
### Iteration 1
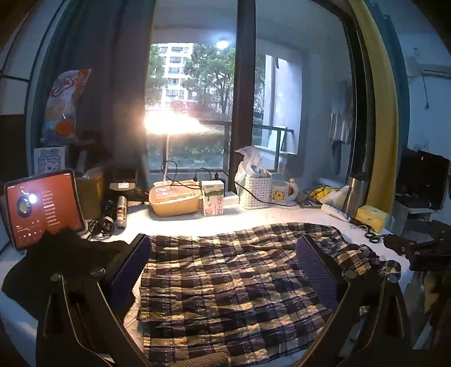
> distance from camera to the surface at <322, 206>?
56.2 cm
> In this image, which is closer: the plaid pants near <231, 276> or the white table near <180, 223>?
The plaid pants
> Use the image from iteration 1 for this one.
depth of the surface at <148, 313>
17.4 cm

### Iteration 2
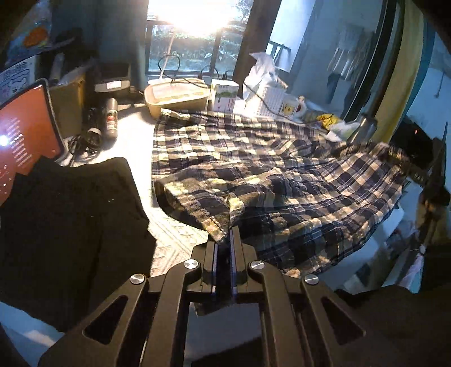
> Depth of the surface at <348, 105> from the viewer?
82.8 cm
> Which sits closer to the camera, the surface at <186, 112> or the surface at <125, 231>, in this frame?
The surface at <125, 231>

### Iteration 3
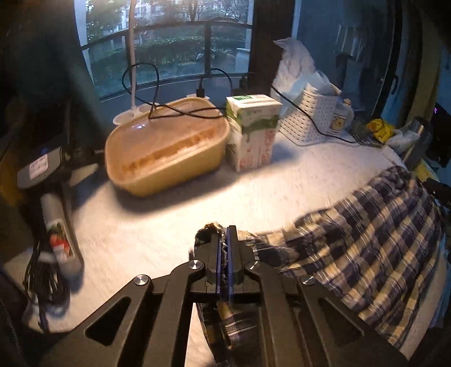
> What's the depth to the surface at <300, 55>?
26.5 cm
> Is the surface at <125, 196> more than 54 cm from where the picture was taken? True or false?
False
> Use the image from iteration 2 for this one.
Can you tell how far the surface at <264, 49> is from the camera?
45.5 cm

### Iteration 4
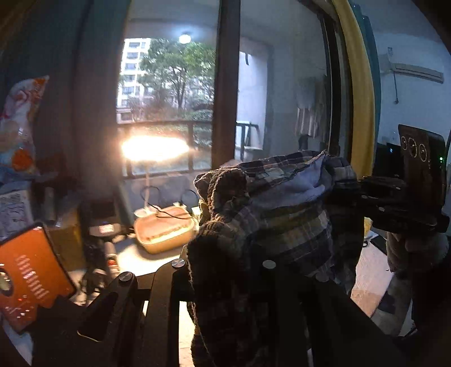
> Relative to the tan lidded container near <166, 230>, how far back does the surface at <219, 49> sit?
7.4 cm
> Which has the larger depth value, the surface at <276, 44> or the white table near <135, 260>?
The surface at <276, 44>
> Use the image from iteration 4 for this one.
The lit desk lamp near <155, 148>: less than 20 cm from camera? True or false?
False
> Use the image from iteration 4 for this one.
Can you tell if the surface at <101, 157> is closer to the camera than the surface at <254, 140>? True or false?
True
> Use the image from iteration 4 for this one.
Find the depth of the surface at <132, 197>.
47.7 cm
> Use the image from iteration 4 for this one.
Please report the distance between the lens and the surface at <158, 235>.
42.2 cm
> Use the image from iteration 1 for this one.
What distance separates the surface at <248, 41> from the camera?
55.6 cm
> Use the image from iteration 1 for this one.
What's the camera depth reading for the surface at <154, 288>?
21.0 cm
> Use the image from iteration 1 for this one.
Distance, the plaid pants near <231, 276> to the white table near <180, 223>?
27.8 cm
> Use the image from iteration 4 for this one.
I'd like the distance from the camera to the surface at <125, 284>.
6.0 cm
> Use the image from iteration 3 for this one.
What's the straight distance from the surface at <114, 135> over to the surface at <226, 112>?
16.1 cm
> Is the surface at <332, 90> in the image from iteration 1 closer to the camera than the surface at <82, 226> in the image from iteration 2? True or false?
False
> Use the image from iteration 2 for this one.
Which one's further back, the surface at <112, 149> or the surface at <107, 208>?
The surface at <112, 149>
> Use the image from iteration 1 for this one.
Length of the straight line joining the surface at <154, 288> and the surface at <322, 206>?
59.3 cm
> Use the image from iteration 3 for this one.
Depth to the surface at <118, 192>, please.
22.3 cm
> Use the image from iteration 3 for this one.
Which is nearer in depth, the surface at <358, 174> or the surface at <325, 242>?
The surface at <325, 242>
